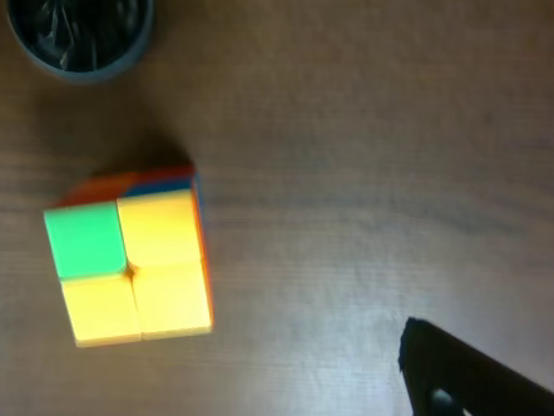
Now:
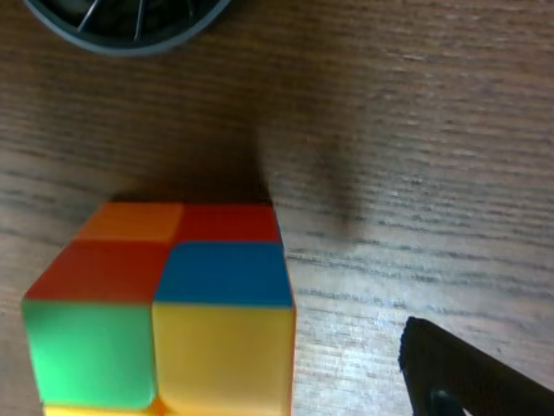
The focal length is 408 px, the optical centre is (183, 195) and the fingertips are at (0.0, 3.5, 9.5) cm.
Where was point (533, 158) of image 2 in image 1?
[343, 112]
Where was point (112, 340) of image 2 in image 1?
[97, 227]
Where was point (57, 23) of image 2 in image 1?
[47, 63]
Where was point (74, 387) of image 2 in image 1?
[78, 264]
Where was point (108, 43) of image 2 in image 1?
[76, 73]
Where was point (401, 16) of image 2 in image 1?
[248, 41]
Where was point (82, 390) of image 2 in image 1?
[83, 265]
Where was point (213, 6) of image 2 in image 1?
[135, 41]
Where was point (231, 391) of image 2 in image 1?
[168, 248]
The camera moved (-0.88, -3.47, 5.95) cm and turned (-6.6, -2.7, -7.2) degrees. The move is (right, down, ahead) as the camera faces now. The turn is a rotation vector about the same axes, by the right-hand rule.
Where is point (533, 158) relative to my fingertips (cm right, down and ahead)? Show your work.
In image 1: (343, 112)
Lens distortion: small
Corrected for the turn = (343, 112) rotated by (6.6, 2.7, 7.2) degrees = (383, 83)
Shift in x = 383 − 533 = -150 px
Pixels from centre = 383 − 183 = 200 px
Depth = (focal length × move right − pixels from centre × move ahead) / shift = (408 × (-0.88) − 200 × 5.95) / (-150) = (-359.04 − 1190) / (-150) = -1549.04 / (-150) = 10.3 cm
Right of the camera ≈ 9.0 cm
Down from the camera ≈ -0.9 cm
From the fingertips = (right, down, depth) − fingertips = (9.0, -0.9, 10.3) − (0.0, 3.5, 9.5) = (9.0, -4.4, 0.8) cm
Would closing now pinch that exact spot? no
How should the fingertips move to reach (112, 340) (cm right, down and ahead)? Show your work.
In image 1: (97, 227)
Lens distortion: small
Corrected for the turn = (97, 227) rotated by (6.6, 2.7, 7.2) degrees = (117, 170)
Shift in y = 170 − 340 = -170 px
Pixels from centre = 170 − 195 = -25 px
Depth = (focal length × move down − pixels from centre × move ahead) / shift = (408 × (-3.47) − (-25) × 5.95) / (-170) = (-1415.76 − (-148.75)) / (-170) = -1267.01 / (-170) = 7.5 cm
Right of the camera = (x − centre x) × depth / focal length = (112 − 183) × 7.5 / 408 = -1.3 cm
Down from the camera = (y − centre y) × depth / focal length = (340 − 195) × 7.5 / 408 = 2.7 cm
From the fingertips = (right, down, depth) − fingertips = (-1.3, 2.7, 7.5) − (0.0, 3.5, 9.5) = (-1.3, -0.8, -2.0) cm
Would closing now pinch that exact spot? maybe
